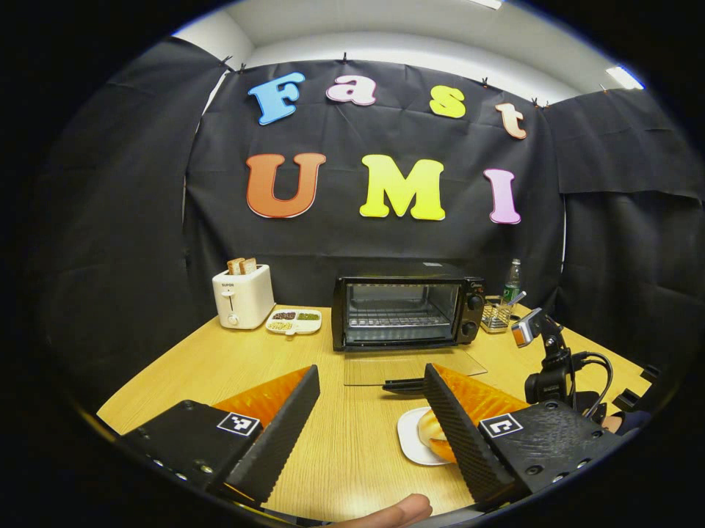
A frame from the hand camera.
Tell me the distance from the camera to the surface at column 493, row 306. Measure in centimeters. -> 54.3 centimeters.
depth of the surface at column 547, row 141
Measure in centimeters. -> 71.7 centimeters.
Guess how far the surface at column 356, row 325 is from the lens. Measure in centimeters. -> 49.7 centimeters.
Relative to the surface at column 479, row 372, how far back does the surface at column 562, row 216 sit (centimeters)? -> 39.2 centimeters.
